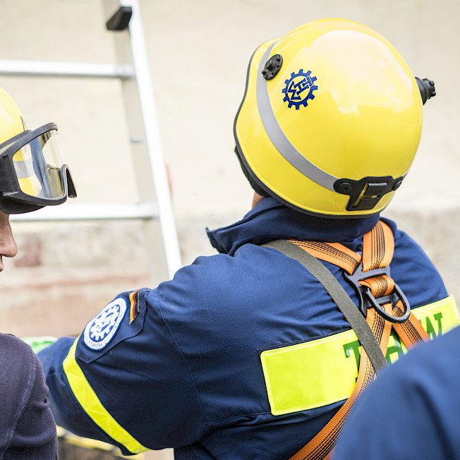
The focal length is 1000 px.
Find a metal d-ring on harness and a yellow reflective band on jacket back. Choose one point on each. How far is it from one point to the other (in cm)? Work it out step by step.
Metal d-ring on harness: at (370, 294), depth ≈ 111.8 cm
Yellow reflective band on jacket back: at (334, 362), depth ≈ 109.5 cm
Offset across the image ≈ 8.6 cm
Depth offset = 111.8 - 109.5 = 2.3 cm
Straight-line distance = √(offset across the image² + depth offset²) = √(8.6² + 2.3²) = 8.9 cm
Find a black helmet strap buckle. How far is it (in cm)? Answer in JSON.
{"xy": [366, 190], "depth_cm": 114.0}
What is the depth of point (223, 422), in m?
1.119
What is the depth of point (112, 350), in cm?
115.6
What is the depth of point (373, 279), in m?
1.136
